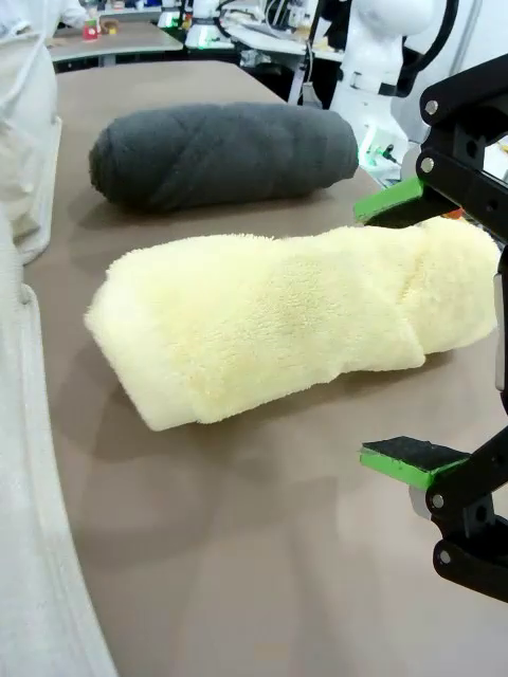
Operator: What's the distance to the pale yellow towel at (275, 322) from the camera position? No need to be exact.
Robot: The pale yellow towel at (275, 322) sits about 15 centimetres away.
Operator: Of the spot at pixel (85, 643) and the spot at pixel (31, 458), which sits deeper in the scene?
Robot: Probably the spot at pixel (31, 458).
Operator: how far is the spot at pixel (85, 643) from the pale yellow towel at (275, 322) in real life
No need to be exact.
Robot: Straight line: 15 centimetres.
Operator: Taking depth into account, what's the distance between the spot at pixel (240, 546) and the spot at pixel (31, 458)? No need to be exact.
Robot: Just about 10 centimetres.
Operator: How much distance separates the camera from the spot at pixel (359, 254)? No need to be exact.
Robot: Approximately 16 centimetres.
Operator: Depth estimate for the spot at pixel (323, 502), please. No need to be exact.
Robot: Estimated at 17 centimetres.
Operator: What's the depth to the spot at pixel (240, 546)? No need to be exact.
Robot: Close to 15 centimetres.
